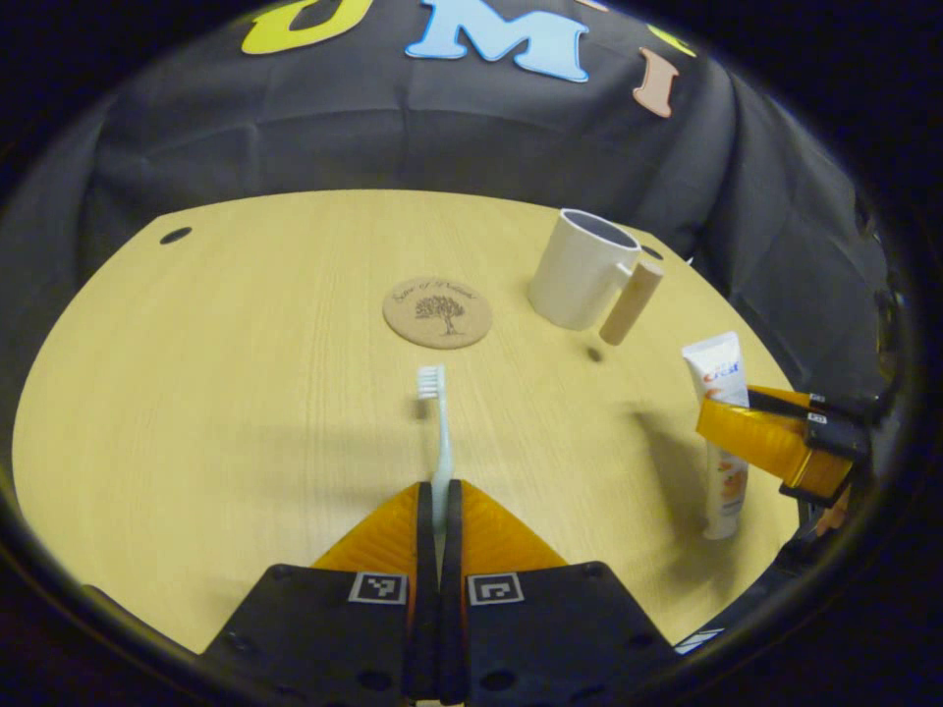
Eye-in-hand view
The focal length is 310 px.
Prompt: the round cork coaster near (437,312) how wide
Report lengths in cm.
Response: 9.4 centimetres

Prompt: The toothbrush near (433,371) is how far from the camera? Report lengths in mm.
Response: 182 millimetres

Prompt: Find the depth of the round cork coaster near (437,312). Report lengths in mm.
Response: 265 millimetres

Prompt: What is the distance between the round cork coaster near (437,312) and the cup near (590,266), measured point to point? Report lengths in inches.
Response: 5.5 inches

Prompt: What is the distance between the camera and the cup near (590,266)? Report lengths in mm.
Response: 233 millimetres

